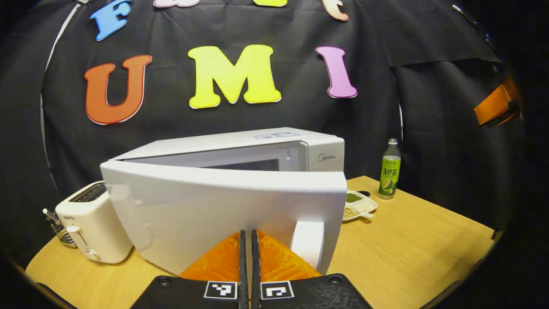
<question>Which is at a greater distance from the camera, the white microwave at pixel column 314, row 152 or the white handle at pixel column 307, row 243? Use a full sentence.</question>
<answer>Given the white microwave at pixel column 314, row 152 and the white handle at pixel column 307, row 243, the farther one from the lens is the white microwave.</answer>
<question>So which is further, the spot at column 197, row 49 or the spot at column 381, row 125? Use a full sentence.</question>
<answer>Of the pair the spot at column 197, row 49 and the spot at column 381, row 125, the one farther out is the spot at column 381, row 125.</answer>
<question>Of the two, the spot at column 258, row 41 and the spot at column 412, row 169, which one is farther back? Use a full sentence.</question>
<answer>Measured from the camera, the farther of the spot at column 258, row 41 and the spot at column 412, row 169 is the spot at column 412, row 169.</answer>
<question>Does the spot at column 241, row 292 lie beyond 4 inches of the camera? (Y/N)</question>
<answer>N</answer>
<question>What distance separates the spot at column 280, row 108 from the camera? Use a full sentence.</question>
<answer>From the viewpoint of this photo, the spot at column 280, row 108 is 28.5 inches away.</answer>
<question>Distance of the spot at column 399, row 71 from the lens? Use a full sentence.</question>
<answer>The spot at column 399, row 71 is at a depth of 31.0 inches.</answer>
